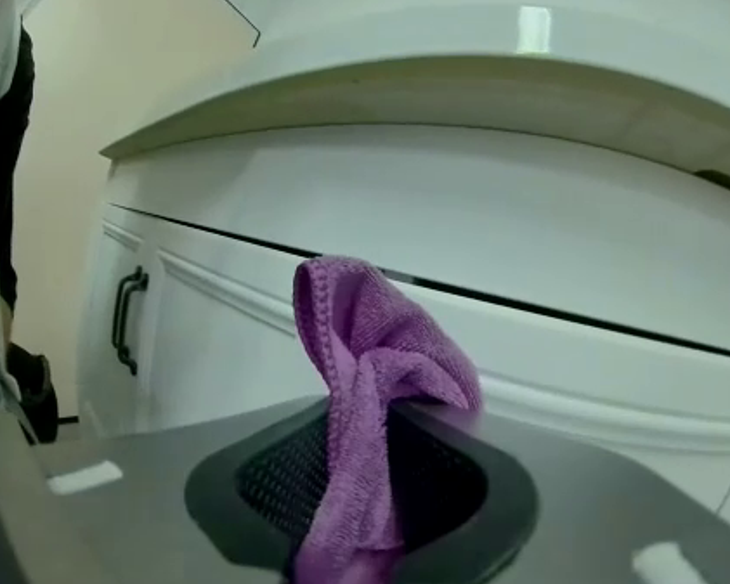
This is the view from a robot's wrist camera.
the cloth observed depth (m): 0.102
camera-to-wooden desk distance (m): not in the image
